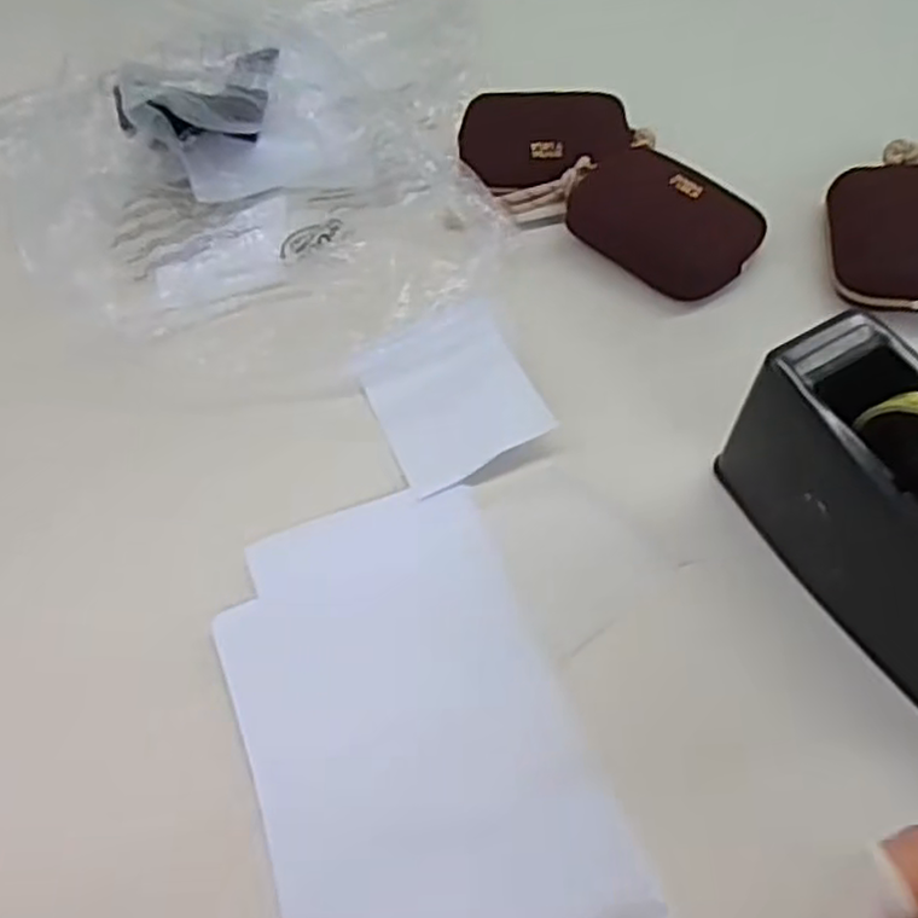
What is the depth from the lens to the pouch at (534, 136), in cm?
56.8
